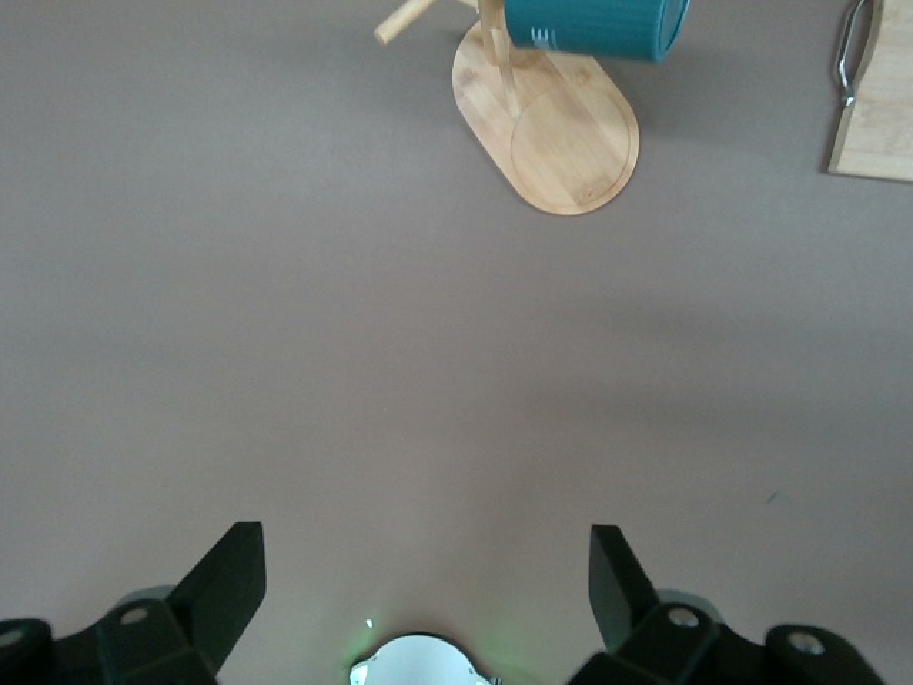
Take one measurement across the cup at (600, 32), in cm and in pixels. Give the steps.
Actual span ≈ 10.7 cm
Endpoints: (508, 32), (679, 32)
Apparent span = 679 − 508 = 171 px
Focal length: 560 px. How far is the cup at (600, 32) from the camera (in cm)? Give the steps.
Distance = focal length × actual span ÷ apparent span = 560 × 10.7 ÷ 171 = 35.0 cm
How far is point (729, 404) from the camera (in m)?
0.615
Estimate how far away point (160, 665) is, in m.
0.087
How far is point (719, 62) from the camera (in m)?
0.540
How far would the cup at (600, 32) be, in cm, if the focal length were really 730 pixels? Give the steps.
Distance = focal length × actual span ÷ apparent span = 730 × 10.7 ÷ 171 = 45.7 cm
